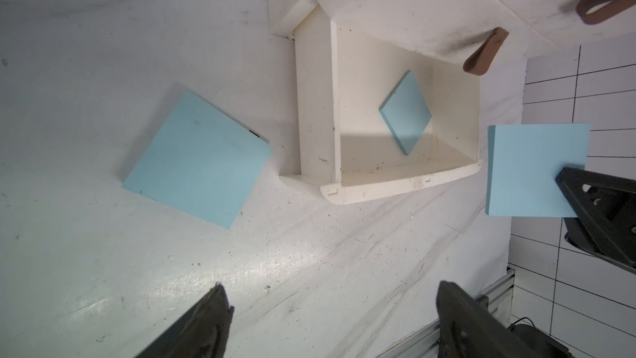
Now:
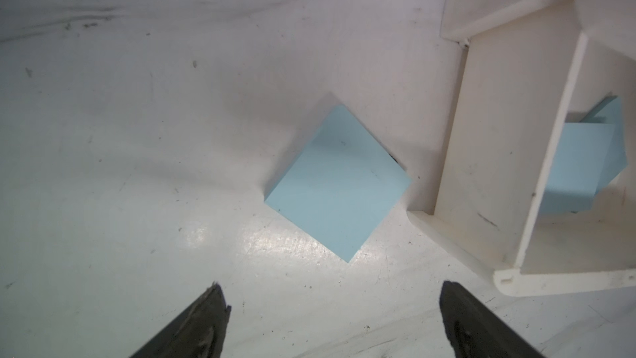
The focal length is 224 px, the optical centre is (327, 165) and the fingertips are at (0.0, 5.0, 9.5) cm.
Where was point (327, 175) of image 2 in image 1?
[187, 153]
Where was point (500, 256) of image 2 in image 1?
[330, 180]
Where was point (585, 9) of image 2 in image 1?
[324, 5]
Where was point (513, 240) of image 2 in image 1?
[332, 164]
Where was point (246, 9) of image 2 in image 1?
[62, 10]
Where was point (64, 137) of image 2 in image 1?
out of view
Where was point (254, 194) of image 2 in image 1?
[110, 183]
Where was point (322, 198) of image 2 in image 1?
[187, 175]
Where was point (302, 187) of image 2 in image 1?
[162, 167]
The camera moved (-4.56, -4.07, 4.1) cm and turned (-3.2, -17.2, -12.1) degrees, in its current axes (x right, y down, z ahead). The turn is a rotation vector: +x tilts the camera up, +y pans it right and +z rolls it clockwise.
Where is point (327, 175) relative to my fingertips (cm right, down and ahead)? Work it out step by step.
In image 1: (187, 153)
Lens distortion: small
Without the rotation = (187, 153) rotated by (3.2, 17.2, 12.1) degrees = (273, 123)
Parallax in x = 273 − 327 = -54 px
Pixels from centre = 273 − 327 = -54 px
Depth = (focal length × move right − pixels from centre × move ahead) / parallax = (224 × (-4.56) − (-54) × 4.1) / (-54) = (-1021.44 − (-221.4)) / (-54) = -800.04 / (-54) = 14.8 cm
Right of the camera = (x − centre x) × depth / focal length = (327 − 327) × 14.8 / 224 = 0.0 cm
Down from the camera = (y − centre y) × depth / focal length = (175 − 165) × 14.8 / 224 = 0.7 cm
Offset = (right, down, depth) − fingertips = (0.0, 0.7, 14.8) − (0.0, 5.0, 9.5) = (0.0, -4.3, 5.3) cm
Is that point where the fingertips would close? no
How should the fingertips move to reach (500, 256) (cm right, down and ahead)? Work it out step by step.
In image 1: (330, 180)
Lens distortion: small
Without the rotation = (330, 180) rotated by (3.2, 17.2, 12.1) degrees = (397, 176)
Parallax in x = 397 − 500 = -103 px
Pixels from centre = 397 − 327 = 70 px
Depth = (focal length × move right − pixels from centre × move ahead) / parallax = (224 × (-4.56) − 70 × 4.1) / (-103) = (-1021.44 − 287) / (-103) = -1308.44 / (-103) = 12.7 cm
Right of the camera ≈ 9.7 cm
Down from the camera ≈ 4.8 cm
Offset = (right, down, depth) − fingertips = (9.7, 4.8, 12.7) − (0.0, 5.0, 9.5) = (9.7, -0.2, 3.2) cm
Is that point where the fingertips would close? no
